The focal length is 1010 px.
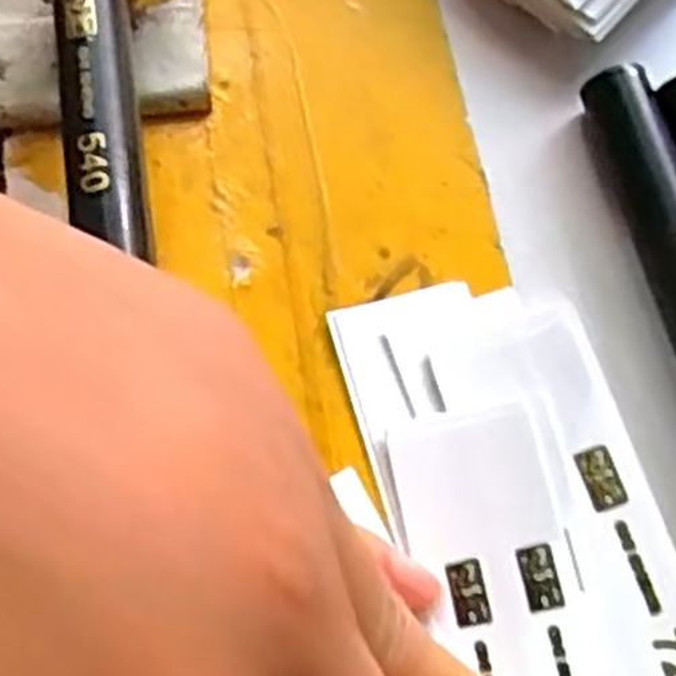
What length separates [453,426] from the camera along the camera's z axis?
0.218m

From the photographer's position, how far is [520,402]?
216mm

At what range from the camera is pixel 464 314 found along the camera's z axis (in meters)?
0.228

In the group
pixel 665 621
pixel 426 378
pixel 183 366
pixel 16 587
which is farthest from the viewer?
pixel 426 378

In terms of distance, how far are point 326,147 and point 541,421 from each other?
8.3 centimetres

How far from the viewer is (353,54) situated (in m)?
0.252

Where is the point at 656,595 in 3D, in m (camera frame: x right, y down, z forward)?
(0.062, 0.050, 0.203)

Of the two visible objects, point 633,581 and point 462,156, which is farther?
point 462,156

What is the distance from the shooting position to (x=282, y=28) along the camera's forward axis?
0.255m

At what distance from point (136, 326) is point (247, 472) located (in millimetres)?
25

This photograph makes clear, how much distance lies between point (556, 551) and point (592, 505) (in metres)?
0.012

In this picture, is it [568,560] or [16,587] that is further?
[568,560]

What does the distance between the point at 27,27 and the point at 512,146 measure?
0.412ft

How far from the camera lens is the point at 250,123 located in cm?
24.6

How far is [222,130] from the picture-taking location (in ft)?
0.804

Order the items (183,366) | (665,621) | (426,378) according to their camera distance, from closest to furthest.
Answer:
(183,366), (665,621), (426,378)

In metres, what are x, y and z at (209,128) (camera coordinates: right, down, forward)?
(-0.032, -0.052, 0.245)

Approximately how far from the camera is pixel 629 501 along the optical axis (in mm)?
208

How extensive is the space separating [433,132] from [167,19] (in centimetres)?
7.3

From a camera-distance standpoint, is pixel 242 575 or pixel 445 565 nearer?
pixel 242 575

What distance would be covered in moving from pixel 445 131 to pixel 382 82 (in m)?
0.021

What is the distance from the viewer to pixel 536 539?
0.208 metres

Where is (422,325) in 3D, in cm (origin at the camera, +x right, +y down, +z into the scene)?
(1.9, -0.3, 22.7)
